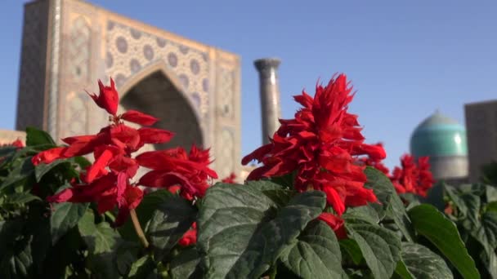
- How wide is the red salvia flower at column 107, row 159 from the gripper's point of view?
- 2.8 in.
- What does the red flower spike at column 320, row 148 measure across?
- 3.5 in.
